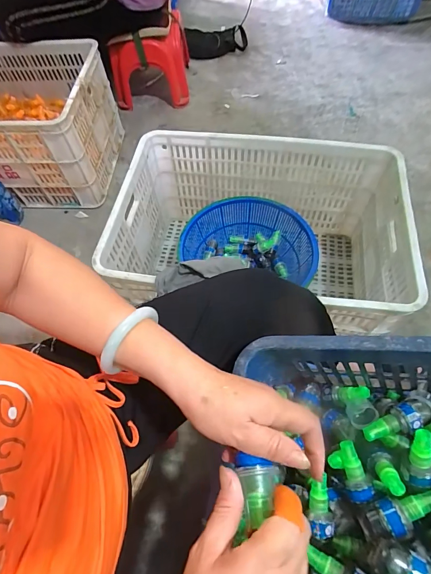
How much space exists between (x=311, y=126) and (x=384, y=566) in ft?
4.45

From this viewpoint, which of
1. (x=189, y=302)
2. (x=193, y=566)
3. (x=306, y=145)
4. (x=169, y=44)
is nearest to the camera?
(x=193, y=566)

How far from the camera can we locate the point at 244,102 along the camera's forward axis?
1354 millimetres

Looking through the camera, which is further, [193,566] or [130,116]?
[130,116]

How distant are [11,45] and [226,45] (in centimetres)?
93.2

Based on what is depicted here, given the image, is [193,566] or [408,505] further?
[408,505]

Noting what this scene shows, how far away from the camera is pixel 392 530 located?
0.985 feet

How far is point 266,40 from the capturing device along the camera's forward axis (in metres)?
1.56

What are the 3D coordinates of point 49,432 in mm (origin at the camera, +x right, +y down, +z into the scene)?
(-146, 128, 289)

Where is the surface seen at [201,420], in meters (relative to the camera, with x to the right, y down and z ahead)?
(-0.011, 0.104, 0.257)

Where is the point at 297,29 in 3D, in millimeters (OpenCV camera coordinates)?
(405, -1275, 1639)

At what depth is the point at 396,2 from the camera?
1675 mm

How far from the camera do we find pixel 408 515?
305 millimetres

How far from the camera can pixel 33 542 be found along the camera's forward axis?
0.24m

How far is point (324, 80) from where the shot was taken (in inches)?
55.58

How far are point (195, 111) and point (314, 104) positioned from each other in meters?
0.48

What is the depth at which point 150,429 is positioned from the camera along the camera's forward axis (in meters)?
0.46

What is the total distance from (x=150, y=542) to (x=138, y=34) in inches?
56.22

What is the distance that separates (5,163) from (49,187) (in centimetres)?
12.5

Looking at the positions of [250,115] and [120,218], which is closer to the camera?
[120,218]

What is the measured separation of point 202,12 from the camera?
1.77 metres

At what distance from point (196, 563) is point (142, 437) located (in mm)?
253

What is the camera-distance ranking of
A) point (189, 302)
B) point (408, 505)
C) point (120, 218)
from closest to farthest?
point (408, 505), point (189, 302), point (120, 218)
